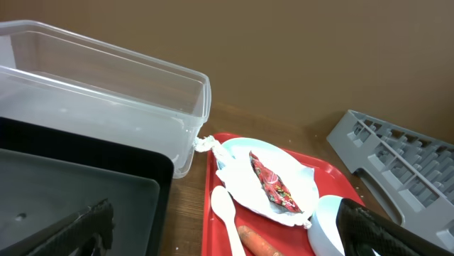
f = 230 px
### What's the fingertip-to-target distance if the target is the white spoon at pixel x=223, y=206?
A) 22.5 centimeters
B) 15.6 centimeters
A

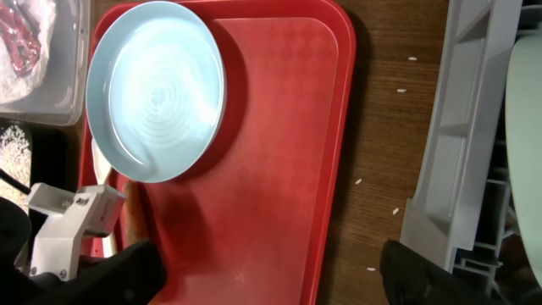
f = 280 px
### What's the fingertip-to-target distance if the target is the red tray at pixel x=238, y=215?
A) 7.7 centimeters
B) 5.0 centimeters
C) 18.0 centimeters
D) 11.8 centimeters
C

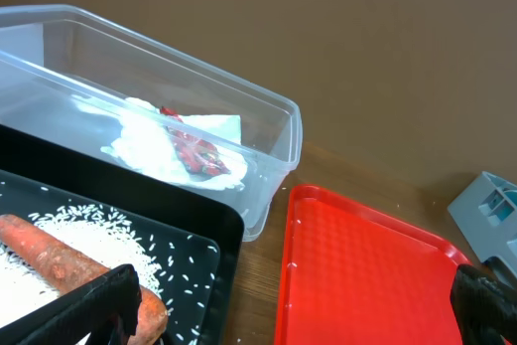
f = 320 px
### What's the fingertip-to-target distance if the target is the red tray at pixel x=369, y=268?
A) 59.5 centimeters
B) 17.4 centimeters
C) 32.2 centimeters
C

